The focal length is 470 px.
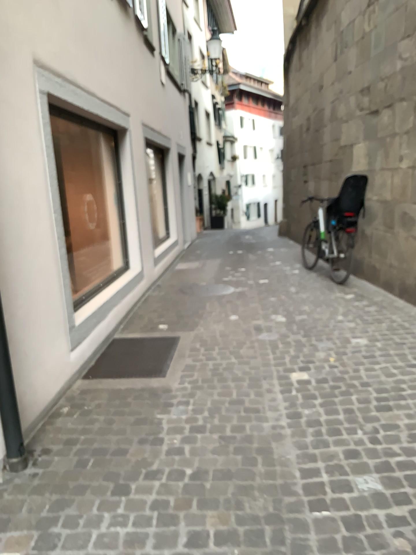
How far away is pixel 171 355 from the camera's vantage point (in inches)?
153

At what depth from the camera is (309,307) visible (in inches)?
194

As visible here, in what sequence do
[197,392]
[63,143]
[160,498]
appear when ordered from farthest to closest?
[63,143], [197,392], [160,498]

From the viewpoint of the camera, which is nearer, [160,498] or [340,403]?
[160,498]

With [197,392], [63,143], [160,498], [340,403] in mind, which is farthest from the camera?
[63,143]

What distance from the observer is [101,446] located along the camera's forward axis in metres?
2.58

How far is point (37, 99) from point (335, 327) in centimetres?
304

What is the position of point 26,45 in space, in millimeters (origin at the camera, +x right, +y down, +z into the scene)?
(-1135, -1429, 2898)

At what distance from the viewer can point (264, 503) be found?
2080mm

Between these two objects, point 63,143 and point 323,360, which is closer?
point 323,360

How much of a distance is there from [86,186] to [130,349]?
1.59 meters

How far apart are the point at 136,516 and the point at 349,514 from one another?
910 millimetres

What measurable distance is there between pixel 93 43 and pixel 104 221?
168 cm

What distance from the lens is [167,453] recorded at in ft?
8.18

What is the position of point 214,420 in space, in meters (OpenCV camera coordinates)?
(0.03, 0.87, 2.80)

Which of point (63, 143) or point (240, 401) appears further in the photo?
point (63, 143)

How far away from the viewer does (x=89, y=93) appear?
422cm

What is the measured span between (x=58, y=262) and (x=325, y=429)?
206 centimetres

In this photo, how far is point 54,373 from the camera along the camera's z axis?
309 cm

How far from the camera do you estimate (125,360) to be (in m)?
3.85

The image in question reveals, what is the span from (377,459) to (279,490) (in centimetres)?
53

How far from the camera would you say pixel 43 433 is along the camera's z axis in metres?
2.74

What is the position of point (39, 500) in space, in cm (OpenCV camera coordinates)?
(-79, 104, 216)
